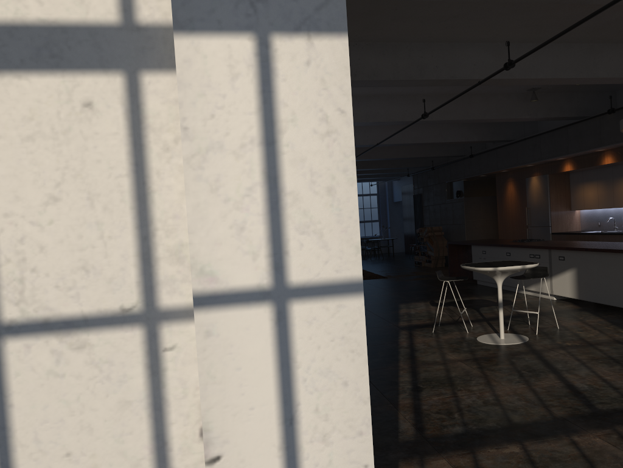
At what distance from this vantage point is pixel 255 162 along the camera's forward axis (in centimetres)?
125

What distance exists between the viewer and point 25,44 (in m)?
1.27

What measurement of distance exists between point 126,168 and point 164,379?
0.53 m

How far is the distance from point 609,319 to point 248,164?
24.8 ft

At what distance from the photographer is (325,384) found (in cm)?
130

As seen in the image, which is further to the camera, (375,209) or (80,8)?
(375,209)

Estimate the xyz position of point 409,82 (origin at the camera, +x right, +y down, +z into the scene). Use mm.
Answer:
(1045, -2267, 7493)

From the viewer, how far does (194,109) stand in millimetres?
1225

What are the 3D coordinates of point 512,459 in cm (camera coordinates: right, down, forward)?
(114, 136, 344)

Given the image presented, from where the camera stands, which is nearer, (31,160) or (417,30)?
(31,160)

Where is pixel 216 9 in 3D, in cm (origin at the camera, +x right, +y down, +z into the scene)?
(-27, -54, 123)

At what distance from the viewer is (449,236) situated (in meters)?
17.6

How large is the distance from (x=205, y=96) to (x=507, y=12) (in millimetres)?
6247

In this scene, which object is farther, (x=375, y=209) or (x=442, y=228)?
(x=375, y=209)

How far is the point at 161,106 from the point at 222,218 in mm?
343

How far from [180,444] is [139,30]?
40.8 inches

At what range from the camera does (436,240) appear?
1718 centimetres

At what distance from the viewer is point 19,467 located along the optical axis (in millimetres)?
1295

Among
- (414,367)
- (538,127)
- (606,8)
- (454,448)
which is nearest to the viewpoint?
(454,448)

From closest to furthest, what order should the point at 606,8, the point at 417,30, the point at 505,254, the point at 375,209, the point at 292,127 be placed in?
the point at 292,127 → the point at 606,8 → the point at 417,30 → the point at 505,254 → the point at 375,209

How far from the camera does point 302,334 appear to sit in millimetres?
1286

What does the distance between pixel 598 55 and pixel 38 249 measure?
851cm

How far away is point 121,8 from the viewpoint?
131 centimetres
